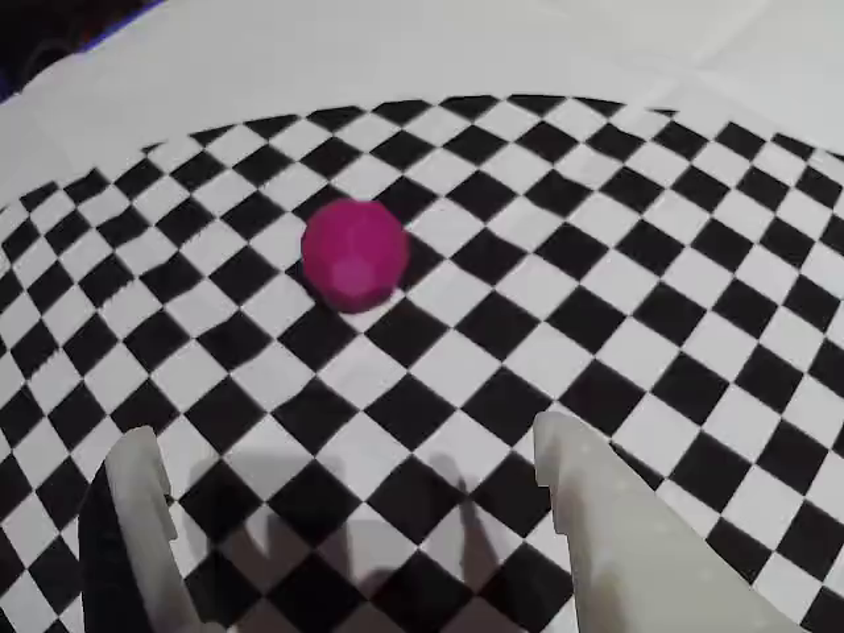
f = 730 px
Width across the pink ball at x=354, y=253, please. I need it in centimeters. Roughly 3.4 cm.
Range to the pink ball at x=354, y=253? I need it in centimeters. About 20.7 cm from the camera.
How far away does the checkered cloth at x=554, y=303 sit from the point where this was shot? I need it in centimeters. I'd say 23.2 cm.
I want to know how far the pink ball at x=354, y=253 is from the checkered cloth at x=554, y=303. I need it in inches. Close to 2.6 in.
